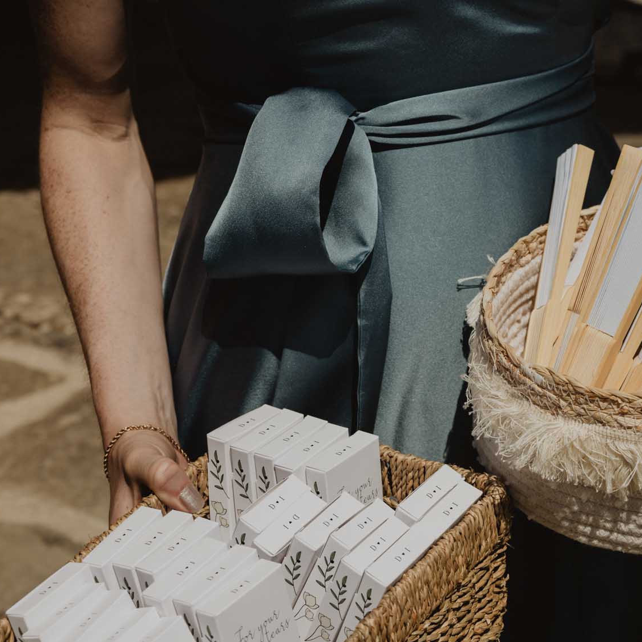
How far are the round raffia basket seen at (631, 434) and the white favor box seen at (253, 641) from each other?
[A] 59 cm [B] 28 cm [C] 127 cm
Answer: B
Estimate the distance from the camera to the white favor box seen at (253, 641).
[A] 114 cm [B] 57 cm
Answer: A
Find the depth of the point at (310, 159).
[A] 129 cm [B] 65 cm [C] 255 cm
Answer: A
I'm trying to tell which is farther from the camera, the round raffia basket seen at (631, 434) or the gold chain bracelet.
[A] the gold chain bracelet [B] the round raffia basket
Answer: A
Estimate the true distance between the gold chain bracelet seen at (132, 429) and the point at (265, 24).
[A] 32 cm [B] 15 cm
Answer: A
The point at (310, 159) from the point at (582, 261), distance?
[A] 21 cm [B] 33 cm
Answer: A
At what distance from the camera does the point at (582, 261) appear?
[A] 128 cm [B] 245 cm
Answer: A
